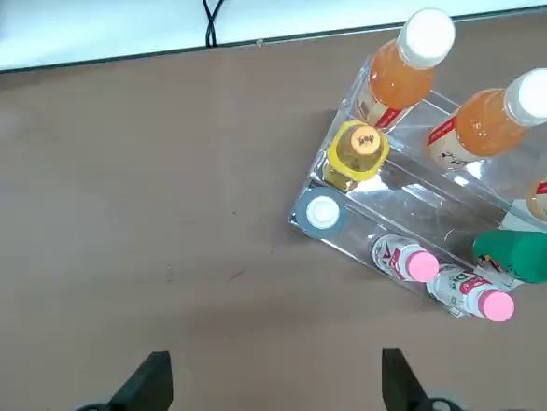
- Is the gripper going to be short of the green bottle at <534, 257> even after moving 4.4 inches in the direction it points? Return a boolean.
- true
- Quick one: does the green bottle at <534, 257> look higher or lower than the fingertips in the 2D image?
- higher
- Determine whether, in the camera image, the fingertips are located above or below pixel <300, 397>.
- above
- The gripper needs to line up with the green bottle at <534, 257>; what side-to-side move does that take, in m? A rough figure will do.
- right: 0.28 metres
